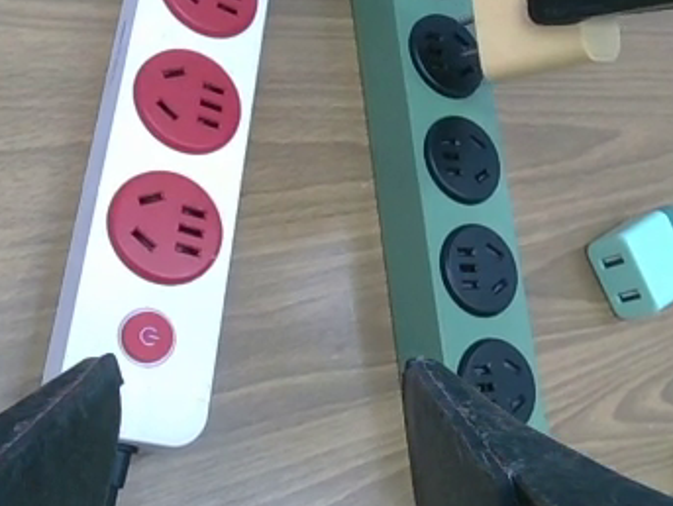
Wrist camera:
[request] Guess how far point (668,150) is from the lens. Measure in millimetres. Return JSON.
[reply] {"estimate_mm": 429}
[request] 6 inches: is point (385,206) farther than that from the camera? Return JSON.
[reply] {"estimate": true}
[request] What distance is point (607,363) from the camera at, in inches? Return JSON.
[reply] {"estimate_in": 14.3}
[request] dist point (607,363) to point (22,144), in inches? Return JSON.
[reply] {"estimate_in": 10.7}
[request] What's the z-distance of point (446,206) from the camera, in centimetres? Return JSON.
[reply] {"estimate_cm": 29.9}
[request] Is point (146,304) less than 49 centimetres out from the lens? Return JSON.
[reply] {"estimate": true}
